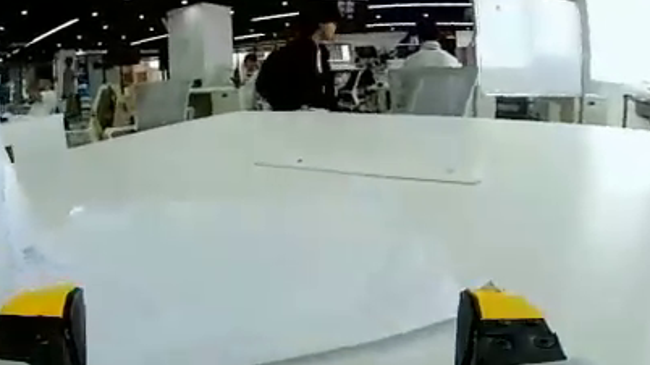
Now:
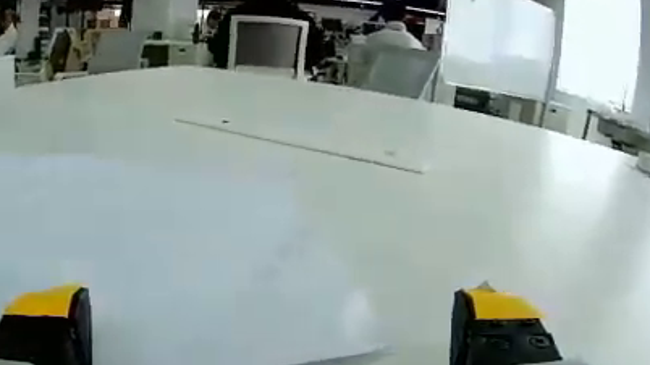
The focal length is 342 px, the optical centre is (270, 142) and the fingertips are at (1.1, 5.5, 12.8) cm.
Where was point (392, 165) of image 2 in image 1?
[452, 180]
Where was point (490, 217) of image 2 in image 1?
[543, 211]
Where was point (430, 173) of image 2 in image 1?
[484, 183]
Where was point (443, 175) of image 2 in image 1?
[497, 183]
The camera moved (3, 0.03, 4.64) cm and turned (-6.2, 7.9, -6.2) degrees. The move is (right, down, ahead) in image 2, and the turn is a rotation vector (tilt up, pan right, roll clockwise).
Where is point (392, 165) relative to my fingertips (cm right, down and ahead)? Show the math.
Match in image 1: (452, 180)
Lens distortion: too large to triangulate
Depth by eye ≈ 32.5 cm
Right of the camera ≈ 12.1 cm
Down from the camera ≈ 2.3 cm
Offset = (right, down, depth) - fingertips = (12.1, 2.3, 32.5) - (1.1, 5.5, 12.8) = (11.0, -3.2, 19.7) cm
Between the fingers? no
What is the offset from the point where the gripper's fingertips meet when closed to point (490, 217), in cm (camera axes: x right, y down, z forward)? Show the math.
Match in image 1: (543, 211)
Lens distortion: too large to triangulate
Depth by eye ≈ 22.7 cm
Right of the camera ≈ 17.6 cm
Down from the camera ≈ 6.0 cm
Offset = (right, down, depth) - fingertips = (17.6, 6.0, 22.7) - (1.1, 5.5, 12.8) = (16.5, 0.5, 9.9) cm
Between the fingers? no
